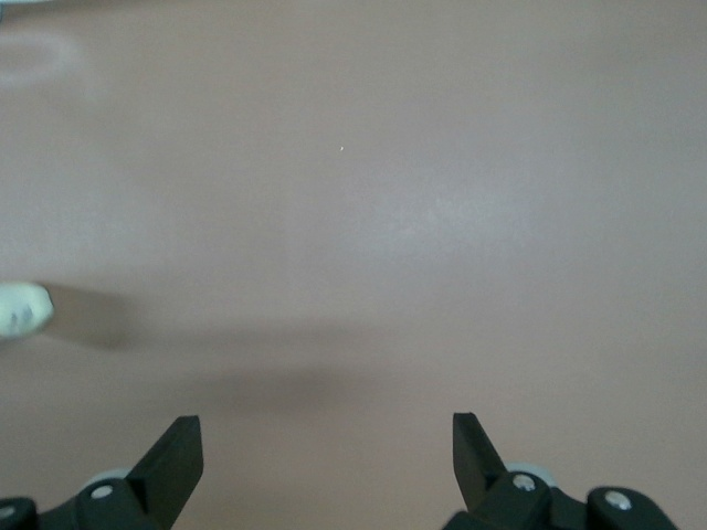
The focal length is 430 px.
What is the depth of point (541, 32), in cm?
58.0
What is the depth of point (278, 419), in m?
0.595
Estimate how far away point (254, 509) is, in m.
0.597
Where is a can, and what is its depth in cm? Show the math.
Position in the image: (23, 310)
Edges: (27, 283), (27, 336)
Apparent size = 336 - 283 = 53 px
True size ≈ 7.2 cm
Depth = focal length · true size / apparent size = 430 · 7.2 / 53 = 58.4 cm
